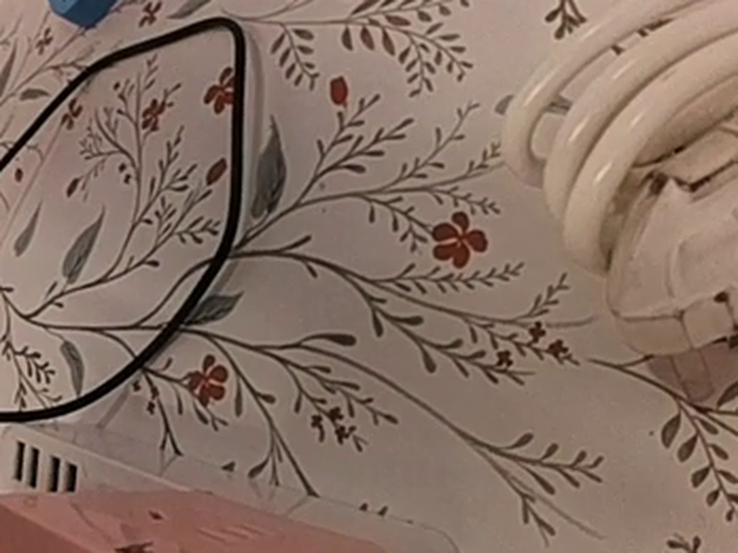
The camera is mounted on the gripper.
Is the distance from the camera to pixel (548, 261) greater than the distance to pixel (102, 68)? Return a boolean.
False
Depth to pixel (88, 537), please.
10.4 cm from the camera.
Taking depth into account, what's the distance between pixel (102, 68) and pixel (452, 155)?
About 17.3 cm apart.
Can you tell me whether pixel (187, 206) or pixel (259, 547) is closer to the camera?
It's pixel (259, 547).
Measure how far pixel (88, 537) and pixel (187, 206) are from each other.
Roughly 14.4 cm.
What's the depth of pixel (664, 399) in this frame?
14.4 cm from the camera.
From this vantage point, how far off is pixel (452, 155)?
18.3 cm, roughly.
